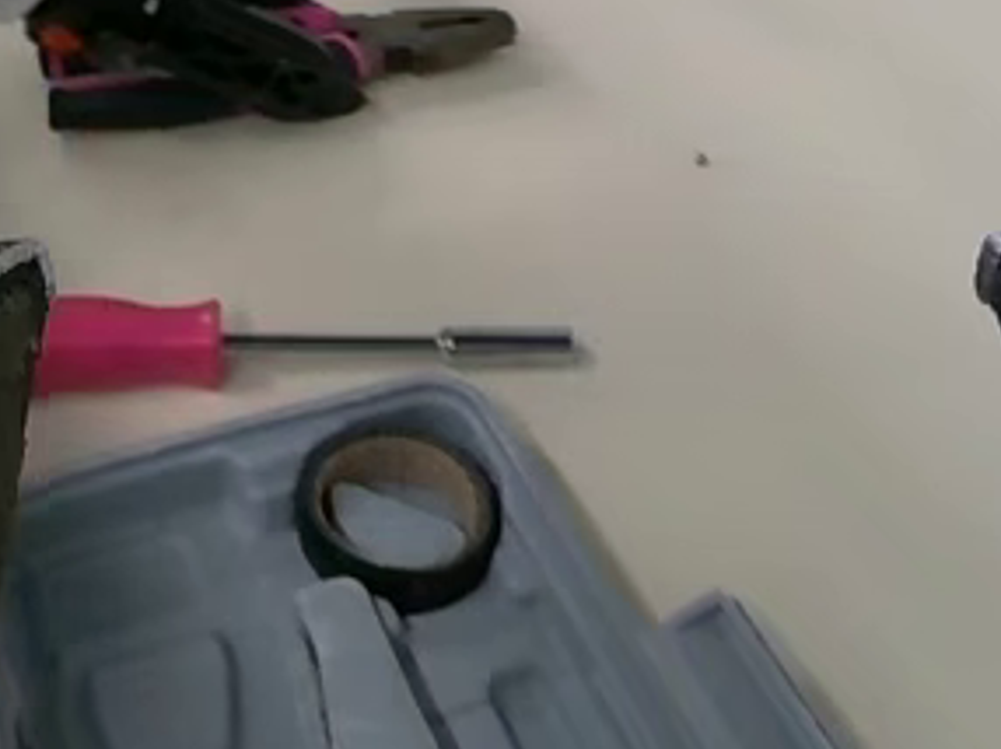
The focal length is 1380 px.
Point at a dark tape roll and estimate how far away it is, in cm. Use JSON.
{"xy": [372, 456], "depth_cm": 30.7}
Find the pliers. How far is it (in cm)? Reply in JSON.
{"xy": [99, 96], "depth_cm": 41.3}
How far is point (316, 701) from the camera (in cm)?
27.1
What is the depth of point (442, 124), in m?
0.439
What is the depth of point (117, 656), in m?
0.274
